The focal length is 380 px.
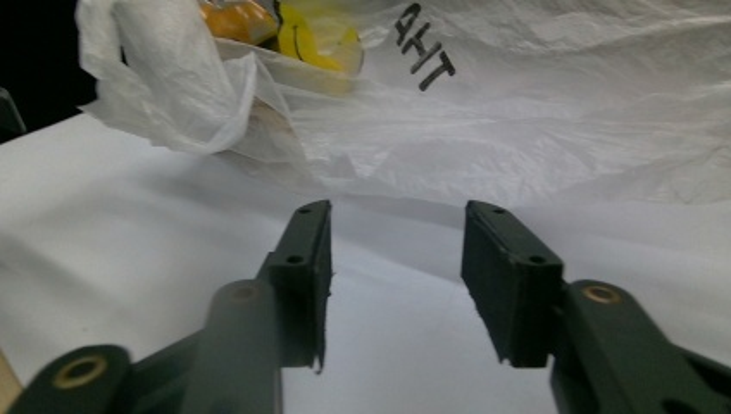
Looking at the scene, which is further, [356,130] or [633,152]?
[356,130]

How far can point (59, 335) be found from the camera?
233 mm

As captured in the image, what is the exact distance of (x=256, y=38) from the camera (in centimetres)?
29.7

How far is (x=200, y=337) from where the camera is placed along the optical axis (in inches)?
2.33

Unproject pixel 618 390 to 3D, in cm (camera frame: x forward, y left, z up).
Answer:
(4.9, -3.3, -2.4)

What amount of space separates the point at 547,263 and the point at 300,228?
5.3cm

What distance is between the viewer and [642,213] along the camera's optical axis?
0.789 feet

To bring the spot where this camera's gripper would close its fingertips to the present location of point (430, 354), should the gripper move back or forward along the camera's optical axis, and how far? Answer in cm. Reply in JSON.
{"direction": "forward", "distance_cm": 7.4}

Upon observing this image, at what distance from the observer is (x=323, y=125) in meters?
0.239

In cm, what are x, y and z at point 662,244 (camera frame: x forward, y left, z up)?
(21.9, -17.6, -2.2)

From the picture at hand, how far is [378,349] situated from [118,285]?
19.4cm

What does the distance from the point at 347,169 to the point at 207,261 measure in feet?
0.434

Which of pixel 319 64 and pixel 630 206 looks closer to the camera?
pixel 630 206

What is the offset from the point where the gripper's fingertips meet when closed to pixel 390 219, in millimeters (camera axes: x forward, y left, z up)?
(161, -10, -3)

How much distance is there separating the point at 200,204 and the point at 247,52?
14.3cm

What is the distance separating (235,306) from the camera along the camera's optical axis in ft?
0.218

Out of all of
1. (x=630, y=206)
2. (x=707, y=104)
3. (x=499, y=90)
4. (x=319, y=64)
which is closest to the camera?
(x=707, y=104)

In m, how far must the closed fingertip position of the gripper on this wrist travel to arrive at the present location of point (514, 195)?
0.098

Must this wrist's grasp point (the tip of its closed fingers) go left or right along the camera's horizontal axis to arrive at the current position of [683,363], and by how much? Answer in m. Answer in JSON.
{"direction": "right", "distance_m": 0.035}

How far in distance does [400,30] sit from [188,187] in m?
0.239

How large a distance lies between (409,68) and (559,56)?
93 mm

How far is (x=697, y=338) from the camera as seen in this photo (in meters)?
0.173

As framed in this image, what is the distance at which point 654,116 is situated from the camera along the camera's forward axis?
0.163 meters

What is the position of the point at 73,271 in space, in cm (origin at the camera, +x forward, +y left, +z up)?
(28.1, 22.1, -4.9)

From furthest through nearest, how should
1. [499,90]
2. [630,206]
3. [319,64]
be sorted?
[319,64], [630,206], [499,90]

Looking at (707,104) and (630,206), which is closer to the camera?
(707,104)

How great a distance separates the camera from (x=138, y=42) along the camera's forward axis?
0.209 meters
